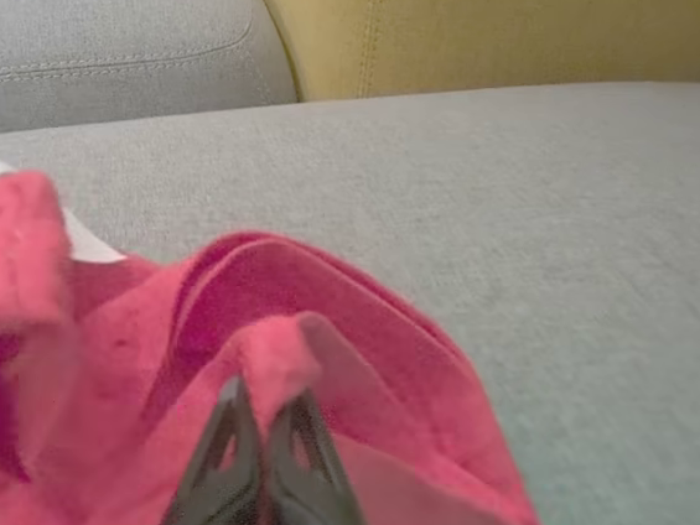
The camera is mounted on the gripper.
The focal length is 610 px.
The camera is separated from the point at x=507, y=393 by 181 mm.
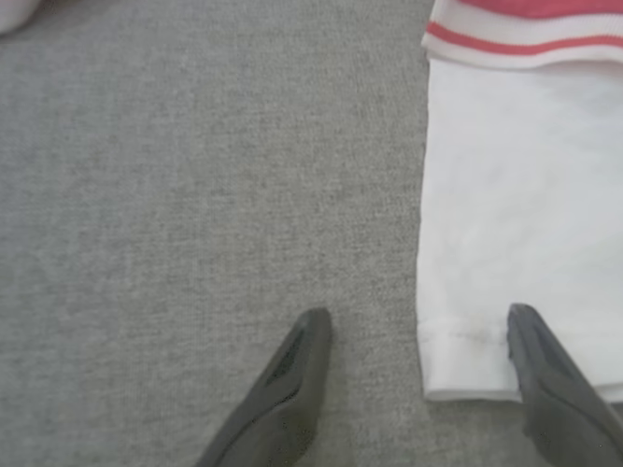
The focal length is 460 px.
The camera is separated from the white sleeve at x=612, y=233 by 104 mm.
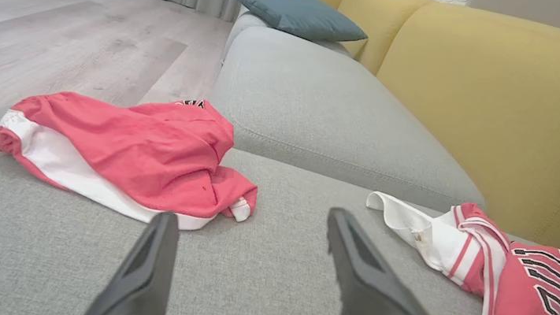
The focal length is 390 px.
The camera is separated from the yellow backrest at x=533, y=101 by 807 mm.
